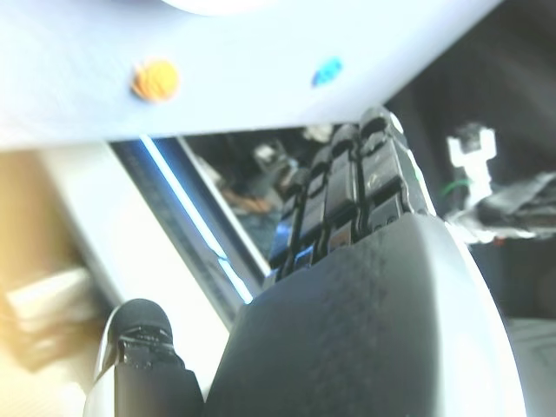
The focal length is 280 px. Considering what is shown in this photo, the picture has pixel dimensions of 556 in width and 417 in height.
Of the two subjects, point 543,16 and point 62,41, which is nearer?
point 62,41

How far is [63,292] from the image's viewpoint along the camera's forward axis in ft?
1.885

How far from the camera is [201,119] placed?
36.9 cm

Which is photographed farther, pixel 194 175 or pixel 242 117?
pixel 194 175

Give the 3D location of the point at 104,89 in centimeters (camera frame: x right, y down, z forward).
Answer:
(-16.3, -11.3, 24.1)

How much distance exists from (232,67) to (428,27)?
46.2cm

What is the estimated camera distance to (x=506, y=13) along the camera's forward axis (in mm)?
709

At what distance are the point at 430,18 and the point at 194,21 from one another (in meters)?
0.494

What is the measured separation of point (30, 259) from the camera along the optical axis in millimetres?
548

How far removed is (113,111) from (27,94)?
7.1 centimetres

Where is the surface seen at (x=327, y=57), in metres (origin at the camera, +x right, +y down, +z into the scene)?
(0.045, -0.244, 0.425)

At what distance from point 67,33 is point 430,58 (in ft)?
2.715

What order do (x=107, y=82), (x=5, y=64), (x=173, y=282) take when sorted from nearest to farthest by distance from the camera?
(x=5, y=64)
(x=107, y=82)
(x=173, y=282)

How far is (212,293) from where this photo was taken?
0.527m

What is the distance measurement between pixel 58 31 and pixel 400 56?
0.616 meters

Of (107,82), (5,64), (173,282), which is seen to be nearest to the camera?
(5,64)

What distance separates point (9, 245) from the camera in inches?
20.97

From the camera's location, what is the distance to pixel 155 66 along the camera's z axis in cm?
25.1

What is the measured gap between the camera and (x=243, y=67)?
1.084 feet

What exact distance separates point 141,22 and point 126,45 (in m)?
0.022

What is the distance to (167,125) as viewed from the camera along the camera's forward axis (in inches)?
13.18

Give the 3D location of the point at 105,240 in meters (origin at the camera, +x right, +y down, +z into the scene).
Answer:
(-0.333, 0.032, 0.496)
